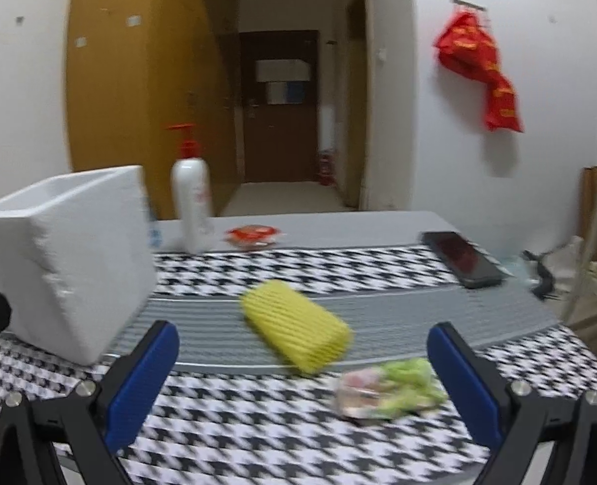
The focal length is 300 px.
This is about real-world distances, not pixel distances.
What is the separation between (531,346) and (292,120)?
3794 millimetres

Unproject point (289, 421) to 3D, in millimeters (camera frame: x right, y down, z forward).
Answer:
(-7, 134, 198)

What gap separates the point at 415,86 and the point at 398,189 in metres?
0.554

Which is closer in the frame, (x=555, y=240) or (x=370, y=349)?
(x=370, y=349)

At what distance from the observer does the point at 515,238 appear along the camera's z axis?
1.463 m

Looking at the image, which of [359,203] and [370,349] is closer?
[370,349]

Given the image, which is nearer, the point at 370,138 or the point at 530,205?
the point at 530,205

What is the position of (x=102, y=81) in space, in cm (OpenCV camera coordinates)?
(-102.1, -82.6, 115.7)

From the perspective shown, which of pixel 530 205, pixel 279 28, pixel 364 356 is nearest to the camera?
pixel 364 356

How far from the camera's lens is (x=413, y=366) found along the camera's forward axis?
0.199 meters

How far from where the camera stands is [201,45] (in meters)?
1.892

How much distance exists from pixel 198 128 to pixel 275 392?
2.206 metres

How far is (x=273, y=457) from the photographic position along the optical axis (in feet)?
0.552

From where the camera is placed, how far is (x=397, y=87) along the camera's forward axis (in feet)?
4.553

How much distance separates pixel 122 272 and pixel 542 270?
1732 mm

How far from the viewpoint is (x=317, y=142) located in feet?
12.299

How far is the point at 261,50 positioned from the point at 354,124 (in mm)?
1746

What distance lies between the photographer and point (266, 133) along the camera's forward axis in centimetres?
368.6

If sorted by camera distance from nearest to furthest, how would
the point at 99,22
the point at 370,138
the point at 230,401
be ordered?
the point at 230,401
the point at 99,22
the point at 370,138

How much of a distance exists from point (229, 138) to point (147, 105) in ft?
6.660

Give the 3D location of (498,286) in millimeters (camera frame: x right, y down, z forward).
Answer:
(273, 61, 344)

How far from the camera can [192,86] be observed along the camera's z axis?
1845mm

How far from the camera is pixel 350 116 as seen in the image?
2623mm
